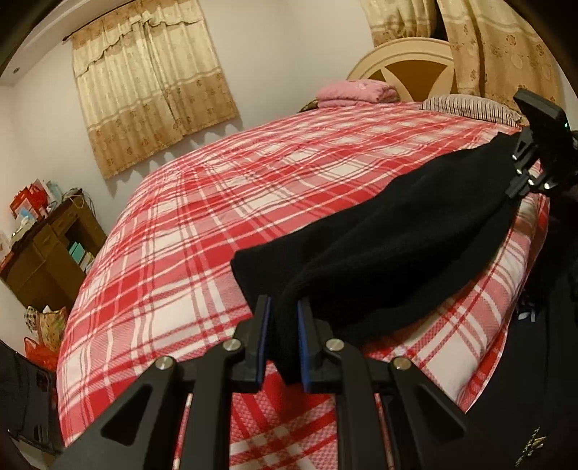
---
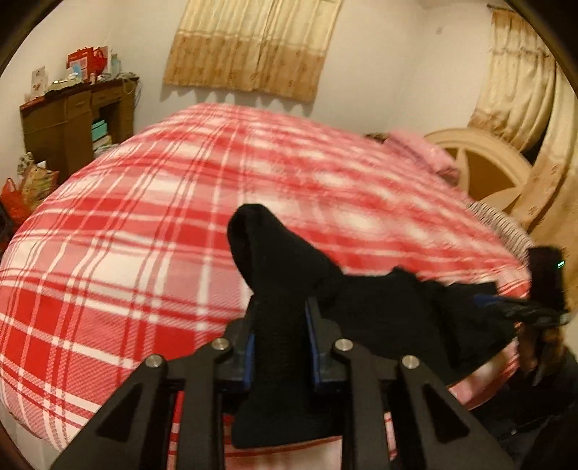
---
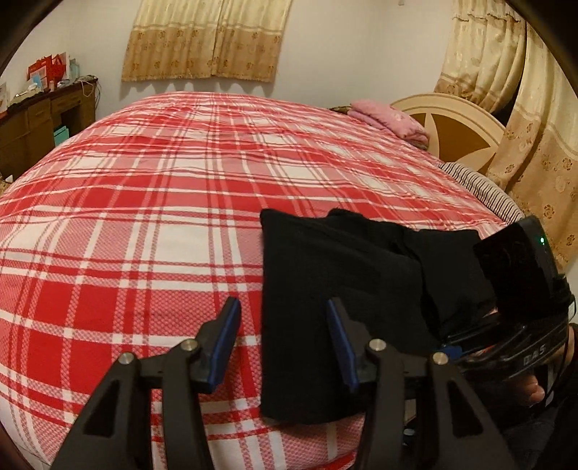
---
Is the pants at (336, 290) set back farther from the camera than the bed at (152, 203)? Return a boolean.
false
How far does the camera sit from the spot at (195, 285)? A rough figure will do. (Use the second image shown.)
0.18 m
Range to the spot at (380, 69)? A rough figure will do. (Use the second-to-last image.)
1.67 m
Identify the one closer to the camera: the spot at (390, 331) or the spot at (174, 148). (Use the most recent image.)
the spot at (390, 331)
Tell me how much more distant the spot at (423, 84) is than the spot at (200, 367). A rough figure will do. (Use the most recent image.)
1.11 m
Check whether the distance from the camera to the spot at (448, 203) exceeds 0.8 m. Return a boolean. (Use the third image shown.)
false
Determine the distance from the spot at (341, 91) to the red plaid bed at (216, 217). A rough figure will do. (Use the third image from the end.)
1.57 m
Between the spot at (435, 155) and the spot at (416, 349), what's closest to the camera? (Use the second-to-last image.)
the spot at (416, 349)
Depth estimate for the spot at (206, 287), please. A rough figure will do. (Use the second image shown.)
0.18 m
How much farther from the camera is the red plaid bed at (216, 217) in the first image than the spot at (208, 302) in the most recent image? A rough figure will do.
0.20 m
